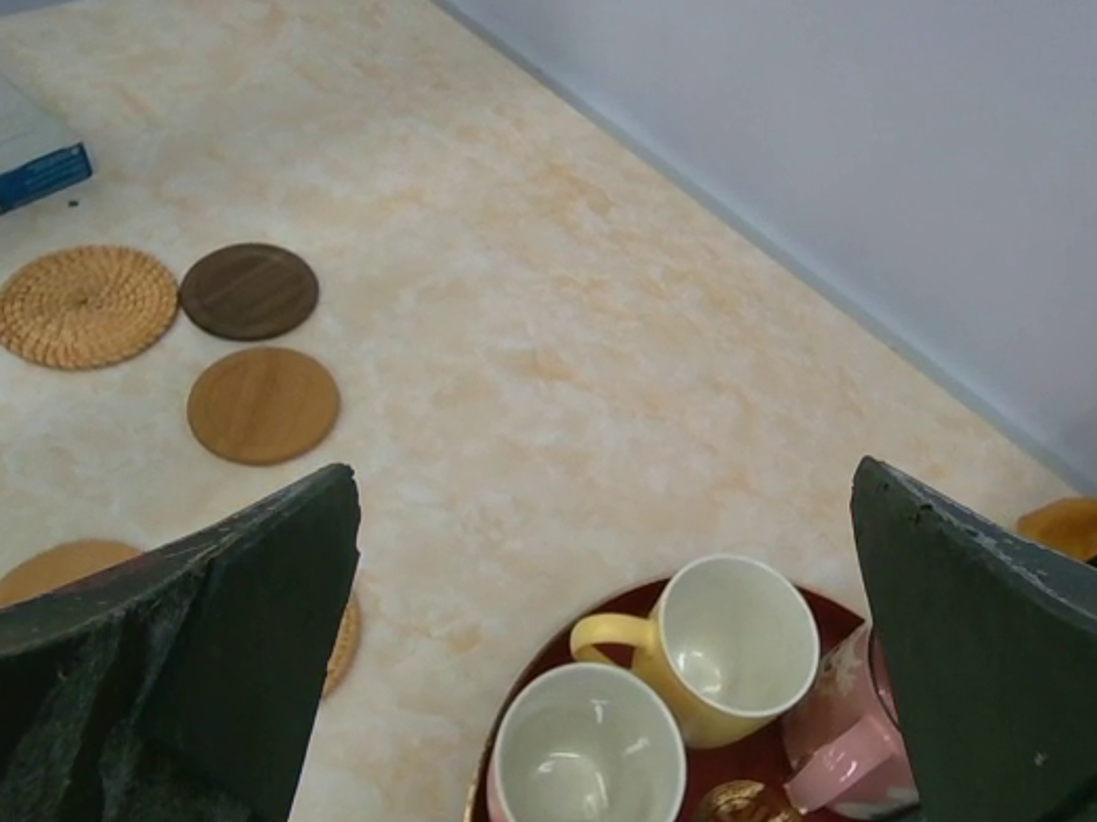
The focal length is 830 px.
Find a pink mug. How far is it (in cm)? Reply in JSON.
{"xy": [842, 734], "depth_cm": 39.8}
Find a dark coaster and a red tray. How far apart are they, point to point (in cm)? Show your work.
Dark coaster: pixel (254, 292), depth ≈ 57.6 cm
Red tray: pixel (739, 818), depth ≈ 43.8 cm
Offset across the image ≈ 43.8 cm
Depth offset = 57.6 − 43.8 = 13.8 cm
Straight-line distance = √(offset across the image² + depth offset²) = √(43.8² + 13.8²) = 45.9 cm
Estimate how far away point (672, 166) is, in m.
0.791
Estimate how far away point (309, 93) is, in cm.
72.6
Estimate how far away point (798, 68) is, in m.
0.671
